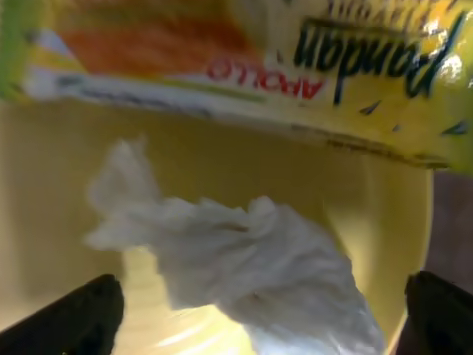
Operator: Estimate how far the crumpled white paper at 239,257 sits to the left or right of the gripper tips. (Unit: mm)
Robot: left: 5 mm
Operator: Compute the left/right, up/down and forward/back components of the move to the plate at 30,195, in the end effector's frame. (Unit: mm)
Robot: left: 67 mm, up: 25 mm, forward: 11 mm
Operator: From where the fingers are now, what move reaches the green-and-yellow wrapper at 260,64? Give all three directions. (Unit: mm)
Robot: right: 0 mm, up: 60 mm, forward: 22 mm
